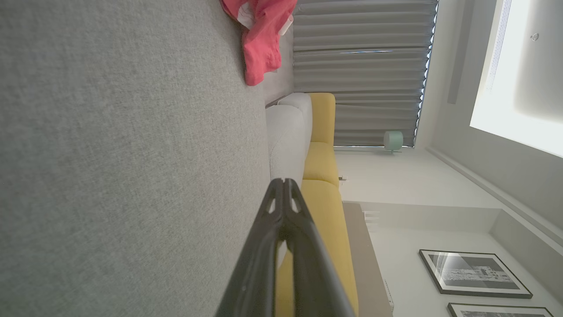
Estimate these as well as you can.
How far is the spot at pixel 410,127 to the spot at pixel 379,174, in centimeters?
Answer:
148.8
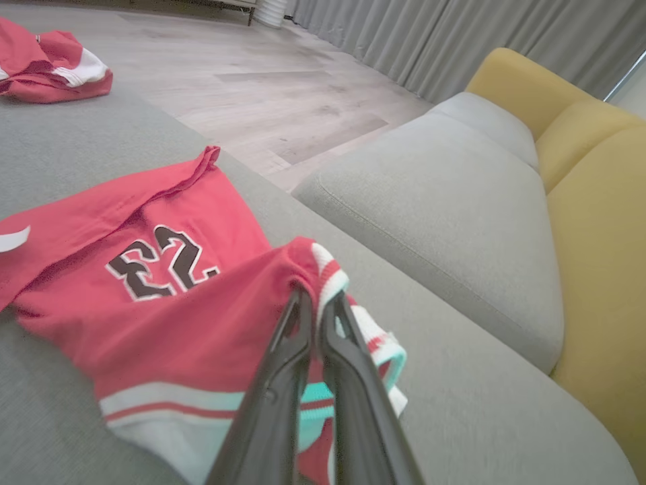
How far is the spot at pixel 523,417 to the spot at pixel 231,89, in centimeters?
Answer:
175.0
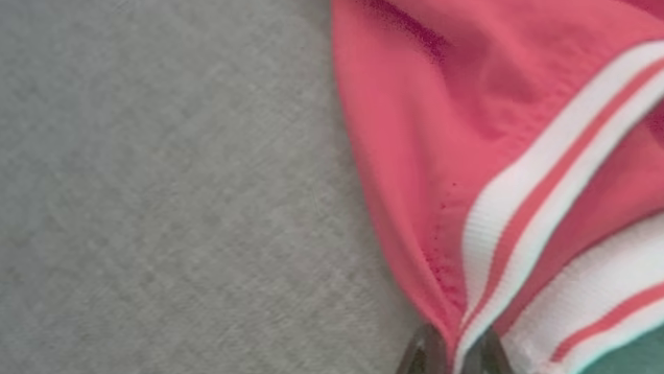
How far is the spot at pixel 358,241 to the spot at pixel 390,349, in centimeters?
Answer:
2.6
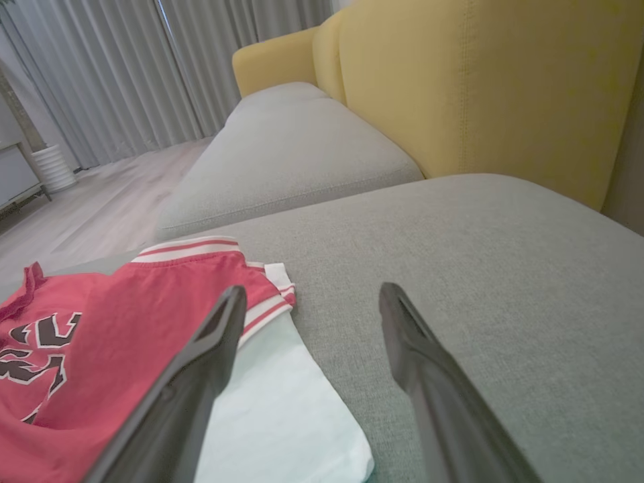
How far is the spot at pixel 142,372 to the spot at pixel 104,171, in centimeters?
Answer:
365.3
